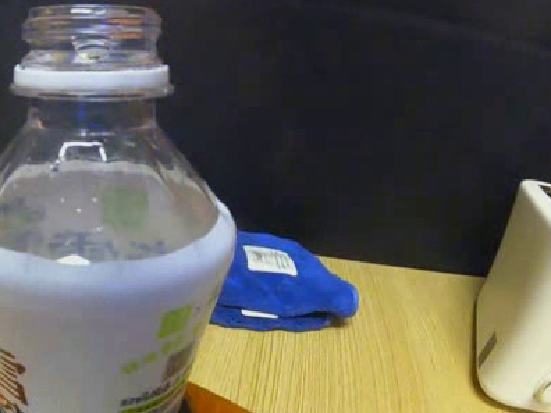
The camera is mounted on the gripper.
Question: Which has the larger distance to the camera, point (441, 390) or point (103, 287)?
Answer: point (441, 390)

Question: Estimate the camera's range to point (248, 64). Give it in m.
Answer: 0.469 m

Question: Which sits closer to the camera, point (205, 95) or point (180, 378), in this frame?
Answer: point (180, 378)

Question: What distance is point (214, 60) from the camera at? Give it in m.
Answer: 0.471 m

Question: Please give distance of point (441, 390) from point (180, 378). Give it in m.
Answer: 0.343 m

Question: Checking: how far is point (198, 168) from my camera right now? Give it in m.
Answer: 0.527 m

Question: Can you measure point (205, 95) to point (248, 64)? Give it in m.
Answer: 0.065 m

